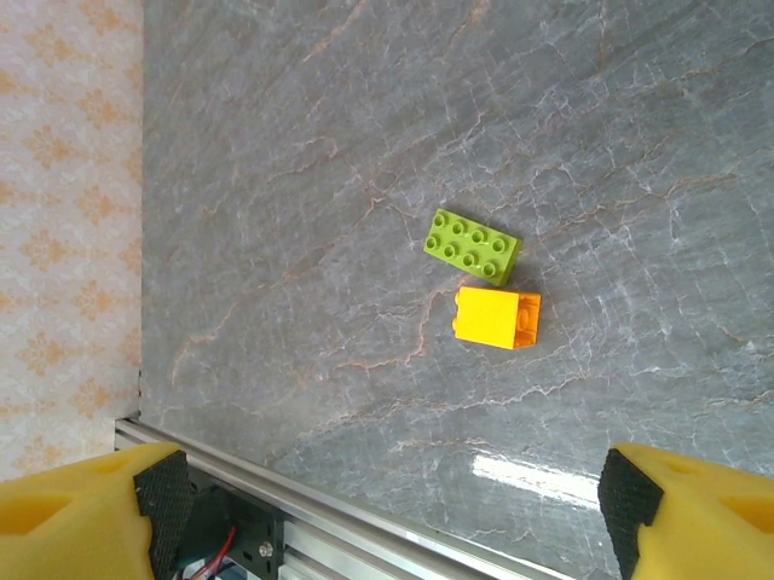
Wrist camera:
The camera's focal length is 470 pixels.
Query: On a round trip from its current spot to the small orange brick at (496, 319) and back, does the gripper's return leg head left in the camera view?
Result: yes
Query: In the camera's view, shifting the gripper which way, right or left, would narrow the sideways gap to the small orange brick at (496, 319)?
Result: right
